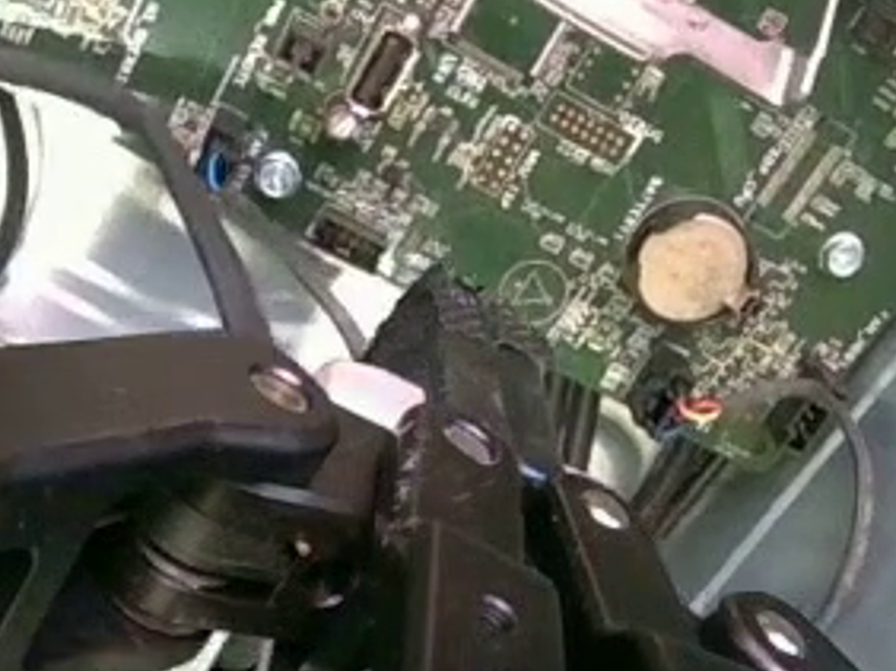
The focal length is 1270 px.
Q: Would a 0.4 inches slot accommodate the round coin battery widthwise?
A: No.
